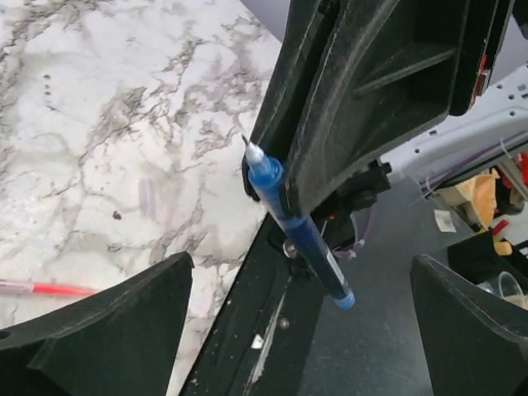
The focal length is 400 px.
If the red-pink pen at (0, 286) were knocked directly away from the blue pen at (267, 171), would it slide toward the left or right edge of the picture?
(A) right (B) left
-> B
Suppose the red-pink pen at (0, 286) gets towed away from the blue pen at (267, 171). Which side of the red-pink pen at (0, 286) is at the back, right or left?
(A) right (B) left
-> A
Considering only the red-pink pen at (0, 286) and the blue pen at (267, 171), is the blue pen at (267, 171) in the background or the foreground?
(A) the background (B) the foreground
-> B
